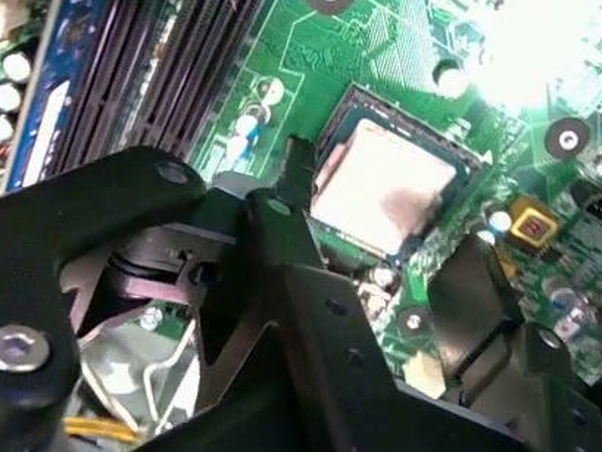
camera to the spot at (486,293) distance pls
Report lengths in cm.
=> 13.3 cm.
What distance separates the spot at (464,299) from the spot at (53,162) (cm)?
=> 11.3 cm.
In this picture, how far from the camera is the spot at (87,106) (cm)?
=> 15.5 cm.
